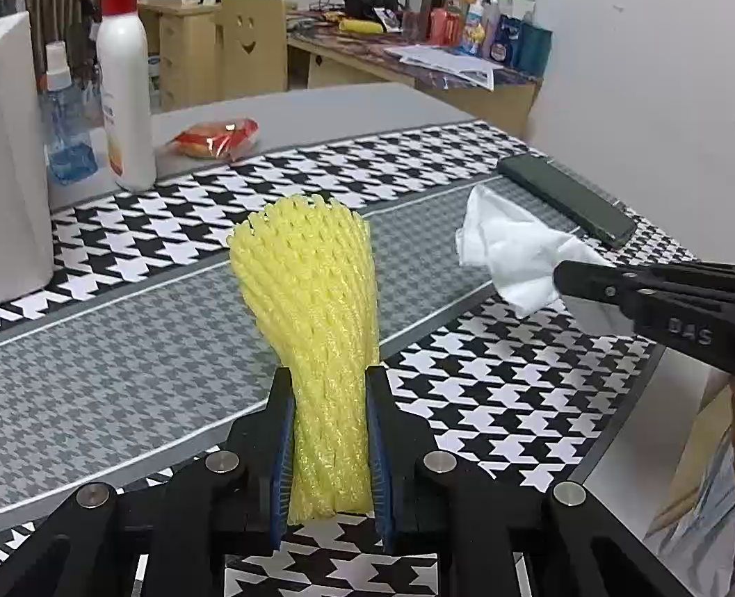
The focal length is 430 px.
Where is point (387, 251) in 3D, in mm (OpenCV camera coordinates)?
(15, -34, 305)

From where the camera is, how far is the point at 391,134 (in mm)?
472

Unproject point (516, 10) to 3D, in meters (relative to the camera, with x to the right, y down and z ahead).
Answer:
(0.455, -0.818, 0.983)

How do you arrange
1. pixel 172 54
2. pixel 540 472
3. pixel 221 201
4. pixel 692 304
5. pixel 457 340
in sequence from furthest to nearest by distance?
pixel 172 54
pixel 221 201
pixel 457 340
pixel 540 472
pixel 692 304

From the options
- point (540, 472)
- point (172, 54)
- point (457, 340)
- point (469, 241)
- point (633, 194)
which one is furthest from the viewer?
point (172, 54)

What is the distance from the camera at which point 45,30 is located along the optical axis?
6.915ft

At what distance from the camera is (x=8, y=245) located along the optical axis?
0.605ft

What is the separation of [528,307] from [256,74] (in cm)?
113.4

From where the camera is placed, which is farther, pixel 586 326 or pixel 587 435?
pixel 586 326

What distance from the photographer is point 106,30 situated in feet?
0.73

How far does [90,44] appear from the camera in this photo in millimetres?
2137

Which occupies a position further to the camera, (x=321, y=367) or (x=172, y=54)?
(x=172, y=54)

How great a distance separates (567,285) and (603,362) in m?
0.08

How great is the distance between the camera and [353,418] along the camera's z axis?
0.11 m

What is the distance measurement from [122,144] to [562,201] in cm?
40.8

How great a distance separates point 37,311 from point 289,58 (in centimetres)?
103.7

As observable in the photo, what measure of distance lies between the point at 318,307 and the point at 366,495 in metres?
0.06

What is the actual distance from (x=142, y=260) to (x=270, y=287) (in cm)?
17.4

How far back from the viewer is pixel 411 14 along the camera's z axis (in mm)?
1082

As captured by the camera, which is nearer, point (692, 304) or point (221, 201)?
point (692, 304)

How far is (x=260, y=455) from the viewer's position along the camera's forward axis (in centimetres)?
8.3

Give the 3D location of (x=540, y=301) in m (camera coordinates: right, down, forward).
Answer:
(0.096, 0.003, 0.224)

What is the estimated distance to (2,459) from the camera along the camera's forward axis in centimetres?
13.9
